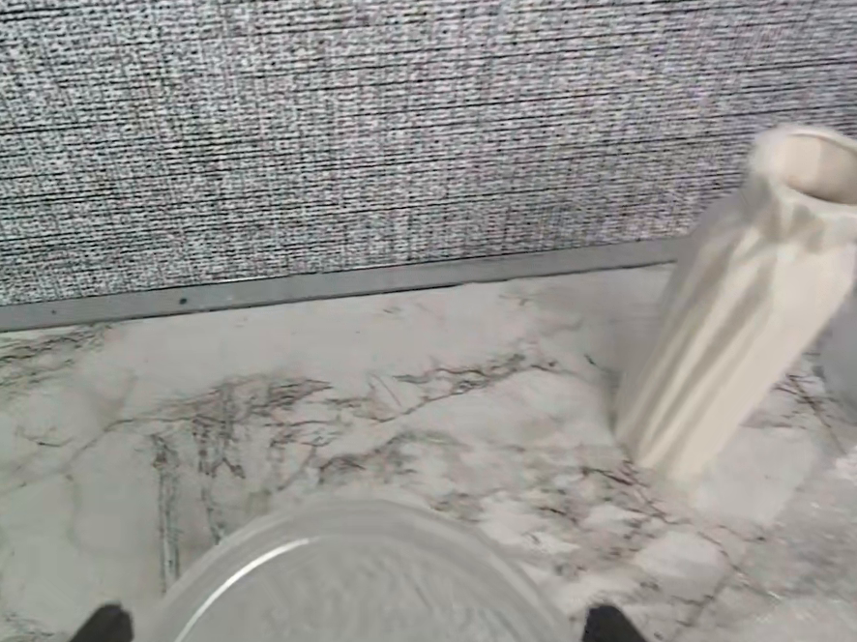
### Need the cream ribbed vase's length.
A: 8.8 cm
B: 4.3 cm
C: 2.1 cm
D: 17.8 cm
D

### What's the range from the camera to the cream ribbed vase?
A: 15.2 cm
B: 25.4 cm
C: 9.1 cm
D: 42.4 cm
B

